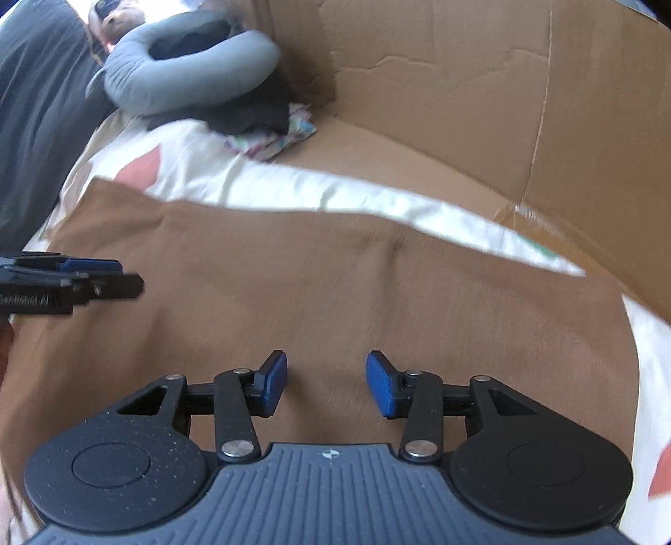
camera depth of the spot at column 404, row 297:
18.5 cm
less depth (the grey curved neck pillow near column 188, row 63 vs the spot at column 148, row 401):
the spot at column 148, row 401
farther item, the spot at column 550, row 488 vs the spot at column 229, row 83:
the spot at column 229, row 83
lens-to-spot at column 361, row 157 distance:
34.5 cm
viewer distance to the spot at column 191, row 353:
18.2 cm
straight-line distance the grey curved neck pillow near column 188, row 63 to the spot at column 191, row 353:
35.1 cm
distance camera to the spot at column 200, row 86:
31.1 cm
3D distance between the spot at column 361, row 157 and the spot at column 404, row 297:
22.1 cm
